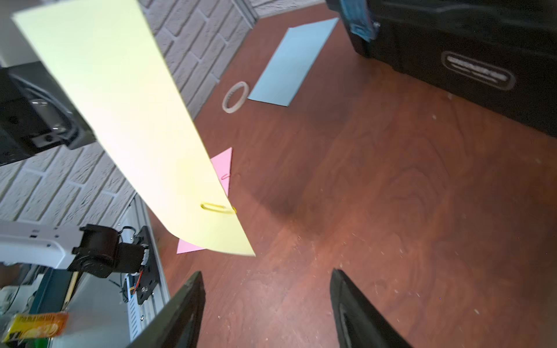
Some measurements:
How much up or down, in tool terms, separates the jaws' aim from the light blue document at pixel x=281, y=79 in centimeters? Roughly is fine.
up: 6

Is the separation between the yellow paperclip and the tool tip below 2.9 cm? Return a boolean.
False

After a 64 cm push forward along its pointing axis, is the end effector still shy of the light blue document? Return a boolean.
False

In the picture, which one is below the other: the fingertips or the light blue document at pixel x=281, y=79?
The fingertips

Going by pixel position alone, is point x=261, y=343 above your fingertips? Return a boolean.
False

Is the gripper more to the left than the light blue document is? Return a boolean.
True

